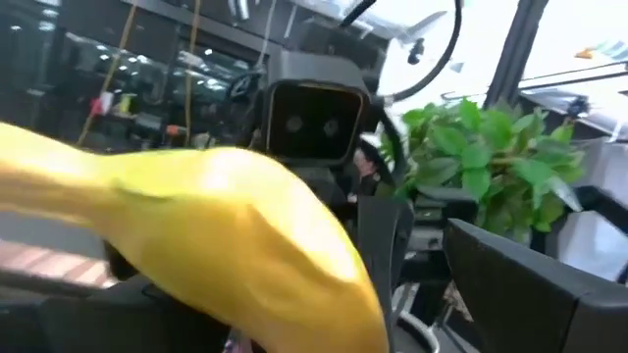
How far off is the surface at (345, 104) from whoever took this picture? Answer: The surface at (345, 104) sits about 15.7 centimeters away.
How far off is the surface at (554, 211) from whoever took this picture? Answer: The surface at (554, 211) sits about 31.3 centimeters away.
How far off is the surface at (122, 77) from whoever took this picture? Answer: The surface at (122, 77) sits about 357.6 centimeters away.
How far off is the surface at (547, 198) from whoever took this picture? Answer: The surface at (547, 198) sits about 31.2 centimeters away.
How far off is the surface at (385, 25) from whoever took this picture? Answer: The surface at (385, 25) sits about 412.3 centimeters away.
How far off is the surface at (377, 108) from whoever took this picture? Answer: The surface at (377, 108) sits about 16.3 centimeters away.
